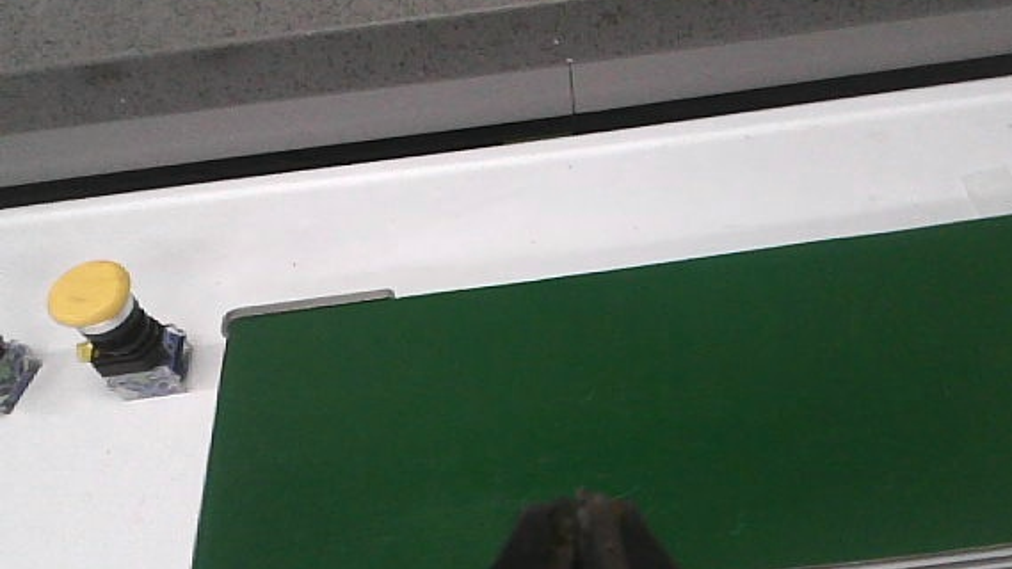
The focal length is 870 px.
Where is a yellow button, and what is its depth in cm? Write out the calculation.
Pixel: (89, 294)
Edge pixels: (48, 295), (128, 295)
Size in the image = 128 − 48 = 80 px
Physical size ≈ 3.7 cm
Depth = focal length × physical size ÷ size in the image = 870 × 3.7 ÷ 80 = 40.2 cm
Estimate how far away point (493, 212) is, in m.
0.51
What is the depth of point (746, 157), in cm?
52.0
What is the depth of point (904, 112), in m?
0.53
